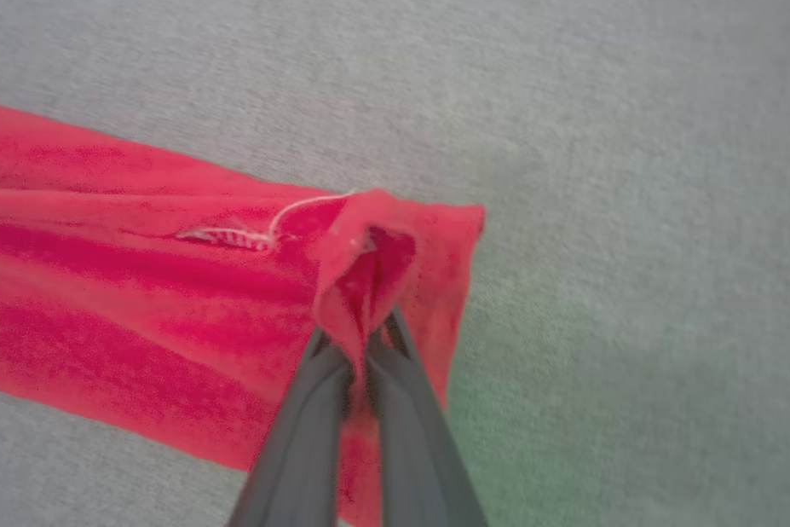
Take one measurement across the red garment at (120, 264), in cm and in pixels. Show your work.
Physical size ≈ 10.9 cm
Endpoints: (88, 416), (146, 146)
Size in pixels = √((146 − 88)² + (416 − 146)²) = 276 px
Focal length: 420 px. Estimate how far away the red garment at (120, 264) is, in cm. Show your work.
Distance from the camera = focal length × physical size ÷ size in pixels = 420 × 10.9 ÷ 276 = 16.6 cm
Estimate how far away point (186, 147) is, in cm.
18.0
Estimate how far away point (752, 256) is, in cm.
15.5
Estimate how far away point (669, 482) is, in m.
0.137
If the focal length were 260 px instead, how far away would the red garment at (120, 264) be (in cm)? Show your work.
Distance from the camera = focal length × physical size ÷ size in pixels = 260 × 10.9 ÷ 276 = 10.3 cm
